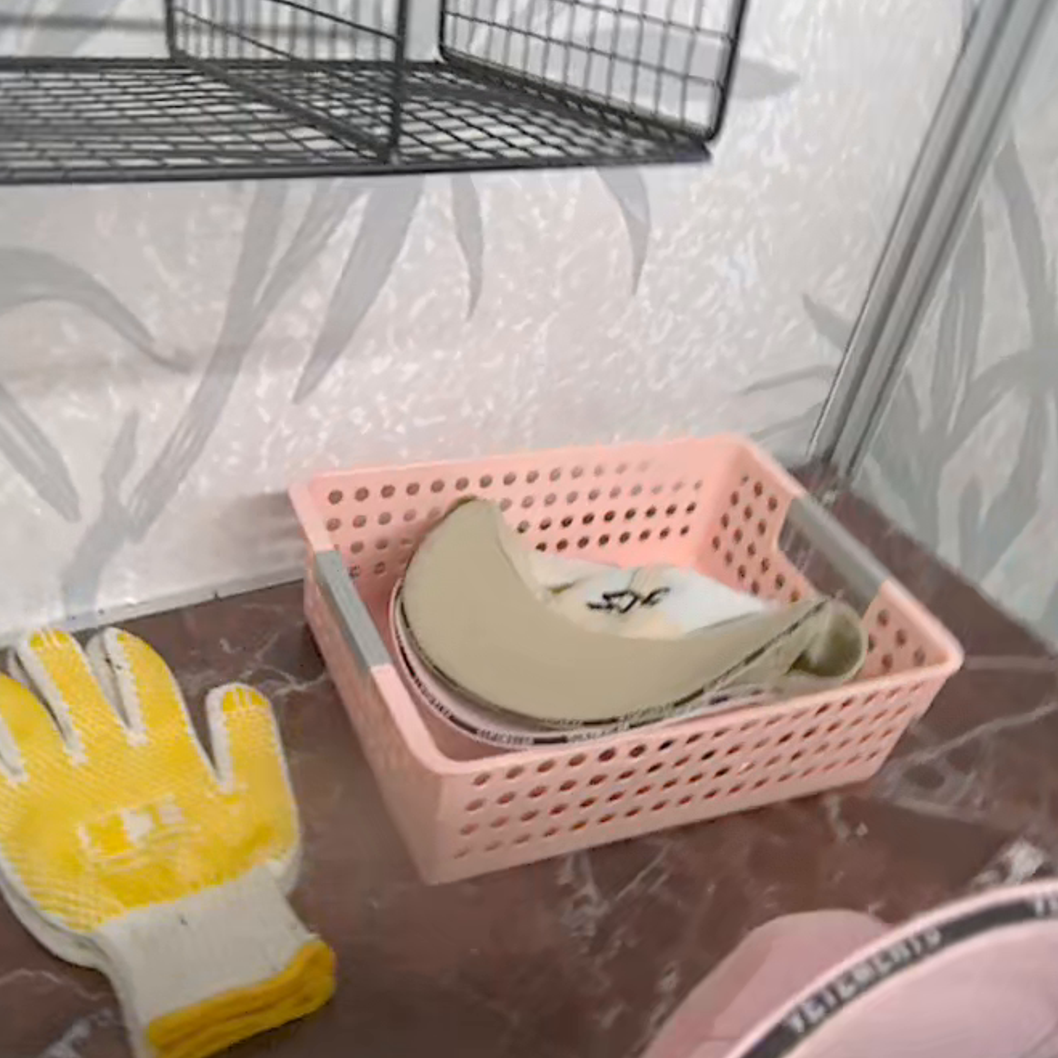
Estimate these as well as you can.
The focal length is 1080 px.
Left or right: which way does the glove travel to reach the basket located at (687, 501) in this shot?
Right.

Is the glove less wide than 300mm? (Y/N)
Y.

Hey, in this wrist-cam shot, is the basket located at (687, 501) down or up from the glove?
Up.

